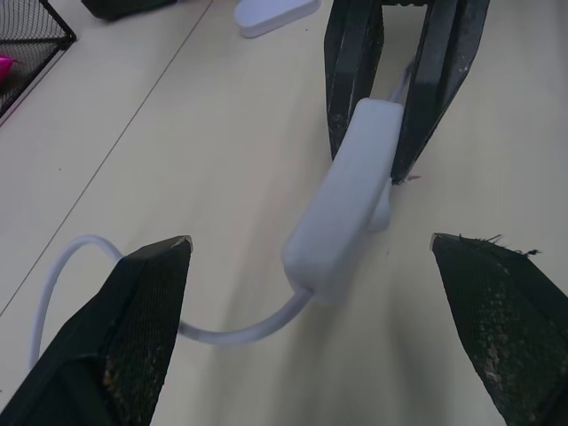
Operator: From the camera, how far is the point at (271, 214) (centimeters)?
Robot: 20.7
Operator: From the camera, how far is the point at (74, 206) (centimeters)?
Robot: 26.9
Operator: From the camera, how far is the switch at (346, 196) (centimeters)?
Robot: 8.9
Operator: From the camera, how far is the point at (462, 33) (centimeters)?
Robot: 9.9
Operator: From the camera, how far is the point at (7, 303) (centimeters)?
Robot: 24.0
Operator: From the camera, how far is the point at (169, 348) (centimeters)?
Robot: 8.3
